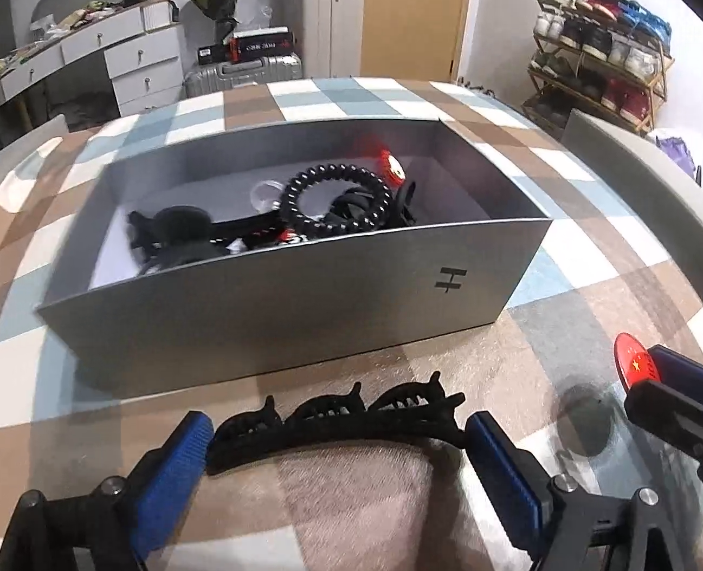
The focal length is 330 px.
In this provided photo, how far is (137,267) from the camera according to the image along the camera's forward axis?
6.22 inches

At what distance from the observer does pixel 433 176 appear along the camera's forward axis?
18.4 centimetres

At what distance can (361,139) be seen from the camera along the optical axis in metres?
0.167

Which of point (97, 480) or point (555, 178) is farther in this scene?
point (555, 178)

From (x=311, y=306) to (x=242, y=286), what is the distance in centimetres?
2.4

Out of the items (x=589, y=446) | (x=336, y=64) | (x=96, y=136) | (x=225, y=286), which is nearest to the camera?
(x=225, y=286)

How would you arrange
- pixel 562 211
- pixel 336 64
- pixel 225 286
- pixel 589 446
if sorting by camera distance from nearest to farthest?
pixel 225 286, pixel 589 446, pixel 562 211, pixel 336 64

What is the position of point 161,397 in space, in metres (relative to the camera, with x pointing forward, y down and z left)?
(0.118, 0.045, 0.080)

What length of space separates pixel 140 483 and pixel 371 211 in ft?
0.437

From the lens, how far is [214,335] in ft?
0.337

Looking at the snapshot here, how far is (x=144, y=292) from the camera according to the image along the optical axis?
0.080 m

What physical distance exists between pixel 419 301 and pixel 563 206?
8.62 inches

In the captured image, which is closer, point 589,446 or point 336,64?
point 589,446

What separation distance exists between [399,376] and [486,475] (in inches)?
2.24

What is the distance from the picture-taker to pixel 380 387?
0.130 metres

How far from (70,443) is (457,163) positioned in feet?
0.765

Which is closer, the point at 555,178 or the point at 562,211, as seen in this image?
the point at 562,211

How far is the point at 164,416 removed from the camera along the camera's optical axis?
0.113m

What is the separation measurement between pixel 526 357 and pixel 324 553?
123mm

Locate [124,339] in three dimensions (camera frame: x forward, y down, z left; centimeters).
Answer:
(9.0, 1.6, 7.5)

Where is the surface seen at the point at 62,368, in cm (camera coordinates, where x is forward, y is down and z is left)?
(12.0, 3.7, 14.9)

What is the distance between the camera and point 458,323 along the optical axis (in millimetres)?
143

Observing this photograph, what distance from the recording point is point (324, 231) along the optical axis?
5.45 inches
